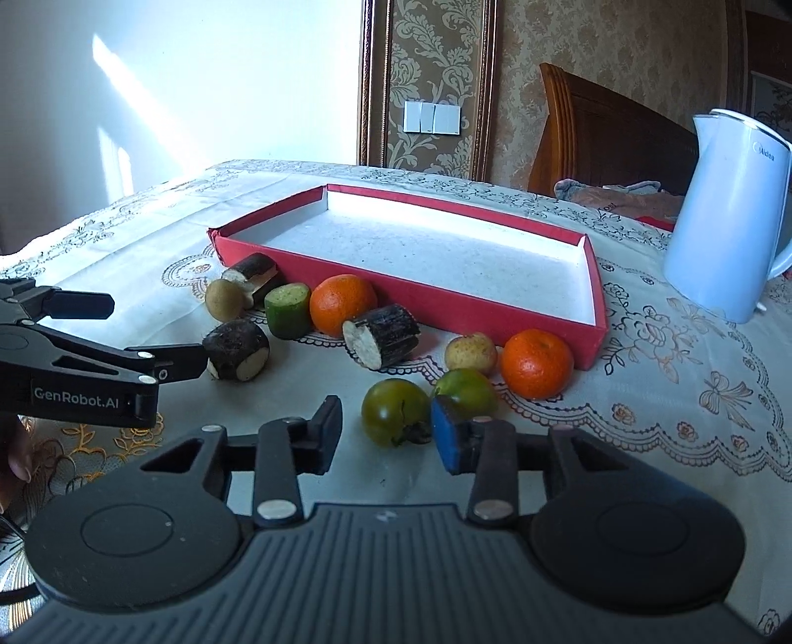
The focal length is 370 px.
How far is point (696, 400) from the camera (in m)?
0.191
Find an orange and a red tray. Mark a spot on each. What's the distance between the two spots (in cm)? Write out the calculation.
Orange: pixel (342, 298), depth ≈ 22.3 cm
Red tray: pixel (347, 229), depth ≈ 40.2 cm
Difference across the image ≈ 8.6 cm
Depth difference = 40.2 − 22.3 = 17.9 cm
Total distance = √(difference across the image² + depth difference²) = √(8.6² + 17.9²) = 19.9 cm
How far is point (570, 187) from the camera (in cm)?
106.3
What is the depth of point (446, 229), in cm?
40.2
